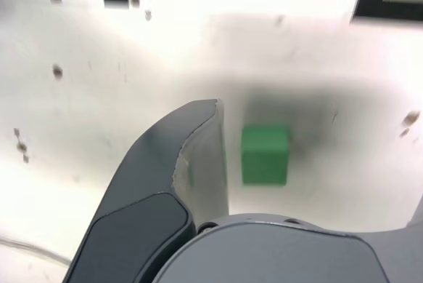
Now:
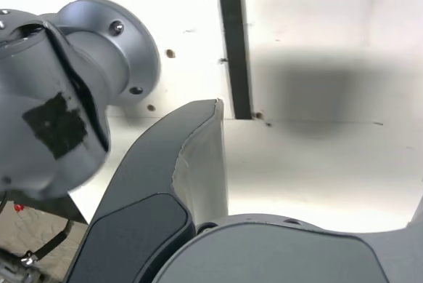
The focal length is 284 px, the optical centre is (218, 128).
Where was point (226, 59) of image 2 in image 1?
out of view
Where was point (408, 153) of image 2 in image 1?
[312, 66]
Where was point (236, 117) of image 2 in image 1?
[107, 1]
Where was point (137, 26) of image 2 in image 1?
out of view
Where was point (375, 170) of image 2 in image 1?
[277, 92]
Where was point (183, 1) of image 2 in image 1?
out of view
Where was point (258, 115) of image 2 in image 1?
out of view
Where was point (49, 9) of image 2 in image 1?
out of view
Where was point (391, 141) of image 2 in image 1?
[294, 48]
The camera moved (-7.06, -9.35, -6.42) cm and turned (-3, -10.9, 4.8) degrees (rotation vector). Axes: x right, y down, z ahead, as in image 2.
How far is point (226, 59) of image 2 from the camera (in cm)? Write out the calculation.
In image 1: out of view, so can't triangulate
Depth ≈ 25.3 cm
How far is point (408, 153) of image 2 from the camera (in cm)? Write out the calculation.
In image 1: (312, 66)
Lens distortion: small
Without the rotation = (312, 66) rotated by (3, 10.9, -4.8) degrees = (372, 33)
Parallax in y = 33 - 153 = -120 px
Pixels from centre = 33 - 128 = -95 px
Depth = (focal length · move down - pixels from centre · move ahead) / parallax = (284 · (-9.35) - (-95) · (-6.42)) / (-120) = (-2655.4 - 609.9) / (-120) = -3265.3 / (-120) = 27.2 cm
